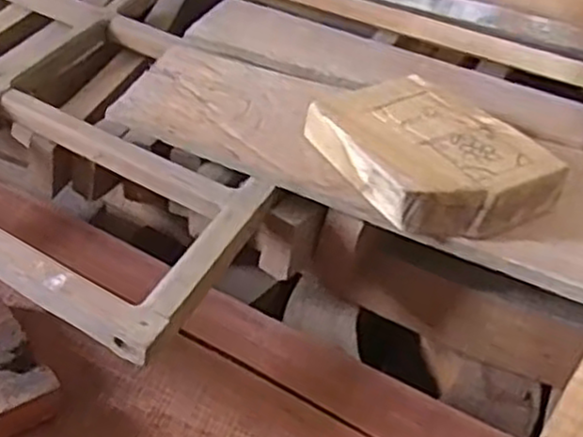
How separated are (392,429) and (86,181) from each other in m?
0.363

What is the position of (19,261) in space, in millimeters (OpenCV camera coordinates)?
(-209, 34, 518)

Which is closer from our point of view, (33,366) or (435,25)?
(33,366)

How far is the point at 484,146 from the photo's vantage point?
0.630m

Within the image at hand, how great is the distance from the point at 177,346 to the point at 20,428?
15.9 cm

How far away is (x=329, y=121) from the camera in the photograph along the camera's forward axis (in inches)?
24.87

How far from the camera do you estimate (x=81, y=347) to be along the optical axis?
58.5cm

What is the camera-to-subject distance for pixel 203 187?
2.082 ft

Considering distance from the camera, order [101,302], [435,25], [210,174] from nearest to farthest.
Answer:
[101,302]
[210,174]
[435,25]

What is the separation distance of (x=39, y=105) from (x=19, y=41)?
0.597 ft

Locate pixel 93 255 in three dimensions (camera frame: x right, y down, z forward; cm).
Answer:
(-19.2, 3.7, 67.3)

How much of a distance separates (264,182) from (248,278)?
6.92 inches

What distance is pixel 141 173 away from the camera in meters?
0.635

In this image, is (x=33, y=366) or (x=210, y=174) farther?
(x=210, y=174)

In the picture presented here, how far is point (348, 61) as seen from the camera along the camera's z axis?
0.762m

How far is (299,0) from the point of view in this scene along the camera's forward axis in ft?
2.752

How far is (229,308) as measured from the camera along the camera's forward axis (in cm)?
64.6

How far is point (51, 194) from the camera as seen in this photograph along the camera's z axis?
0.715 metres

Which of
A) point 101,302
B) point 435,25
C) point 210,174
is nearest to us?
point 101,302

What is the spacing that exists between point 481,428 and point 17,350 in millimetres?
360

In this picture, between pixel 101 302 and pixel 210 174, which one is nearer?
pixel 101 302

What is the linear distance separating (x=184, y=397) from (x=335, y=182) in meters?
0.221

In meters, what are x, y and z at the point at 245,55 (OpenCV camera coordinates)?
(-0.052, -0.170, 0.758)
